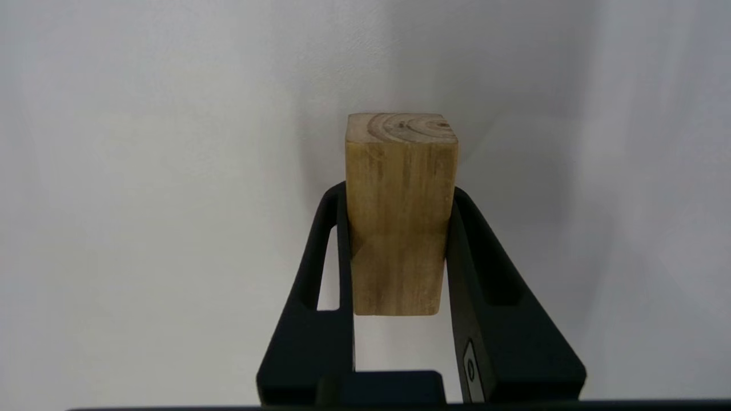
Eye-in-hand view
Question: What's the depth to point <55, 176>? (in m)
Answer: approximately 0.148 metres

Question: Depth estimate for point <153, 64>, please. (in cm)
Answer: approximately 12.5 centimetres

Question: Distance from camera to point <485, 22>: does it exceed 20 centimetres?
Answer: no

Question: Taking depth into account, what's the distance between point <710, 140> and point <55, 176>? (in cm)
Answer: approximately 24.0 centimetres

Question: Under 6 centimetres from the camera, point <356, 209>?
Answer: no

